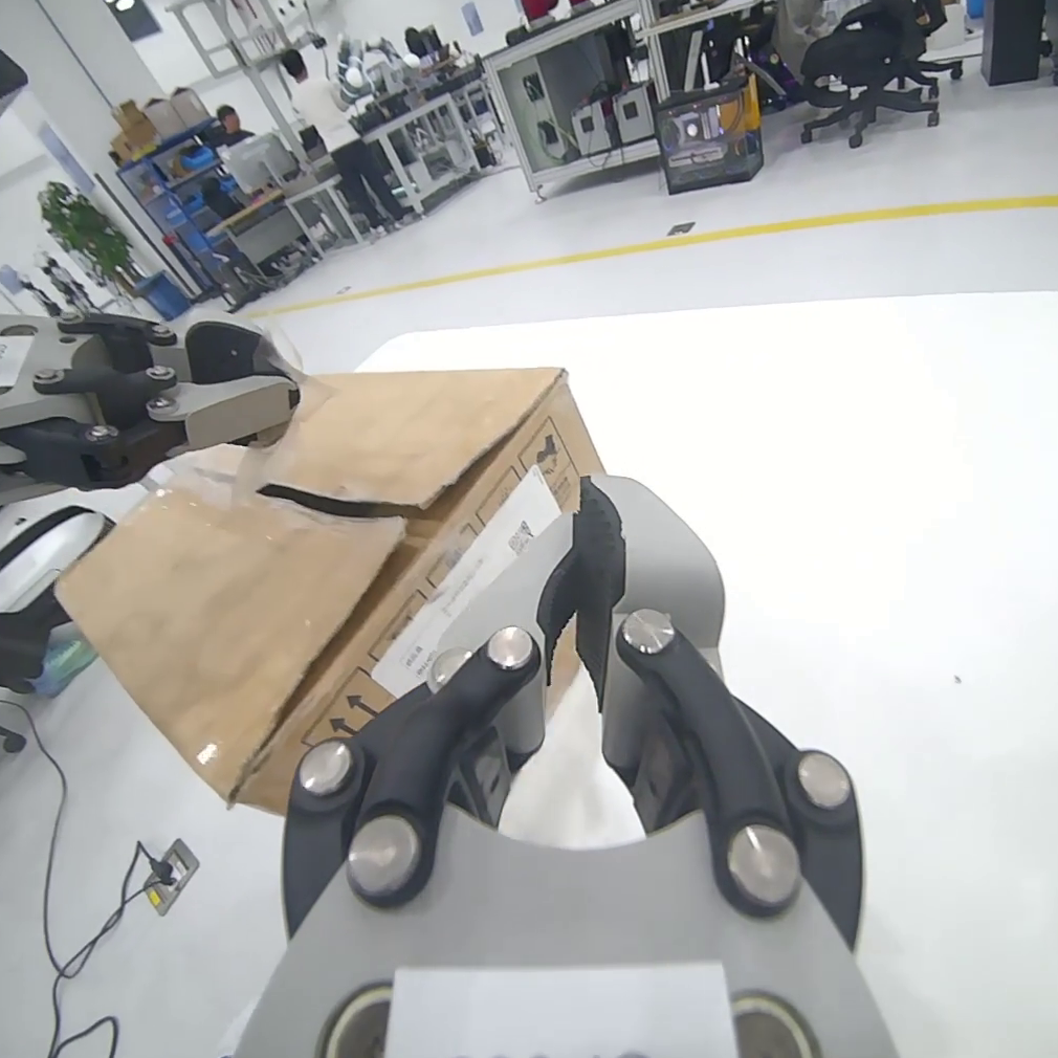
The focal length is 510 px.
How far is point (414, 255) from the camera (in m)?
3.770
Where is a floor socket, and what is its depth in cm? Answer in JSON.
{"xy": [183, 861], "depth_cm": 101.1}
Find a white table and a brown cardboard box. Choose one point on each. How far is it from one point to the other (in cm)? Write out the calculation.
White table: pixel (927, 505), depth ≈ 32.5 cm
Brown cardboard box: pixel (238, 602), depth ≈ 23.4 cm
Difference across the image ≈ 39.6 cm
Depth difference = 32.5 - 23.4 = 9.1 cm
Total distance = sqrt(difference across the image^2 + depth difference^2) = sqrt(39.6^2 + 9.1^2) = 40.6 cm
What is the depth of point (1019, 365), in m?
0.373
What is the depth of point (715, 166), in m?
2.610
